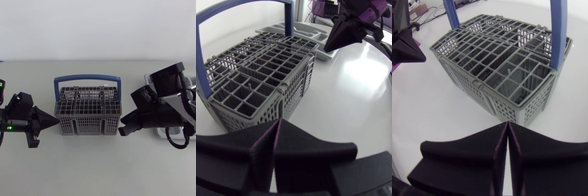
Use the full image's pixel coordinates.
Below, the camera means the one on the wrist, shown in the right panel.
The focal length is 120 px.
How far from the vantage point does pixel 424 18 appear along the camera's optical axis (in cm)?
84.4

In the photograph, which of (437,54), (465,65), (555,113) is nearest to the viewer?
(465,65)

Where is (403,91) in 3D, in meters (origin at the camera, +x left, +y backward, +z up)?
(0.305, -0.357, 0.019)

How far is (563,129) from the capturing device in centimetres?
19.4

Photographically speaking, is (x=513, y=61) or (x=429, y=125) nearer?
(x=513, y=61)

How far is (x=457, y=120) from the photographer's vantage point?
0.255 meters

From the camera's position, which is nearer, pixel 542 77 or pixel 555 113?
pixel 542 77

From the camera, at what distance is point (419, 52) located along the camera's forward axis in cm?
19.5

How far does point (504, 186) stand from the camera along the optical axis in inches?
6.70

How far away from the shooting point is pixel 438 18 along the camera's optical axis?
707mm

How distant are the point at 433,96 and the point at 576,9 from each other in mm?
679

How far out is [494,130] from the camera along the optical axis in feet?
0.259

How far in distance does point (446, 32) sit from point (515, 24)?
44.2cm

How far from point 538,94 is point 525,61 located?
4.4 cm

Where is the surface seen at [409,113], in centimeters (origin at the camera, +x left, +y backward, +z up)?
(23.4, -29.9, -4.6)

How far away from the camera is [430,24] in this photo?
2.196 feet

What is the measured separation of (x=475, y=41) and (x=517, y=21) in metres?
0.087

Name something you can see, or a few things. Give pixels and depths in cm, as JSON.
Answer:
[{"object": "basket", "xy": [503, 65], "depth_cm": 13.7}]
